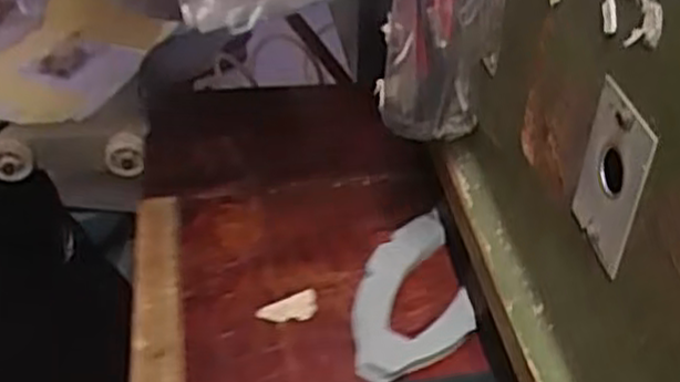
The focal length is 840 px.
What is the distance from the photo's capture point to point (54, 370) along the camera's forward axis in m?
0.99

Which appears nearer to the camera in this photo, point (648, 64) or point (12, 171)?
point (648, 64)

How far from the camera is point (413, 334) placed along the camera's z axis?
636mm

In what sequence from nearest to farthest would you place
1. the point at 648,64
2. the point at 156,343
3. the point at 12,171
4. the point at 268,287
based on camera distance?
the point at 648,64, the point at 156,343, the point at 268,287, the point at 12,171

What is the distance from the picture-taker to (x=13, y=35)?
1.29 meters

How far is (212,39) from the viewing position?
117.6 centimetres

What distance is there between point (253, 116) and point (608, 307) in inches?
19.64

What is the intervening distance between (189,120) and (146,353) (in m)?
0.34

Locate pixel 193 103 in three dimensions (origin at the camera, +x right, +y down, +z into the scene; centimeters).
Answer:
(-15.4, -9.4, 92.0)

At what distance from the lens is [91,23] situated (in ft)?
4.42

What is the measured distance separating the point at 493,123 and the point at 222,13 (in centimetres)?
22.5

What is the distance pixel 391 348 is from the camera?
61.9cm

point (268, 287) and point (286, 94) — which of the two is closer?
point (268, 287)

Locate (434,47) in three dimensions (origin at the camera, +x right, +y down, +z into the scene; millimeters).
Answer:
(68, -103, 595)

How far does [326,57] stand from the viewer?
1.15 metres

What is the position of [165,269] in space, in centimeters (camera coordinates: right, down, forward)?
(-13.1, 6.0, 66.4)

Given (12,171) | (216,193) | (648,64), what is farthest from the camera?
(12,171)

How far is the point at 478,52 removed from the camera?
2.023ft

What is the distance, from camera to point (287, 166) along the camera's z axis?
81.4 centimetres

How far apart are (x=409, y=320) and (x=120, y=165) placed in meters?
0.38

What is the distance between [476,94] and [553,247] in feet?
0.52

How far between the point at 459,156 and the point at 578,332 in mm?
208

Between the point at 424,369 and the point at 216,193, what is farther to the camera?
the point at 216,193
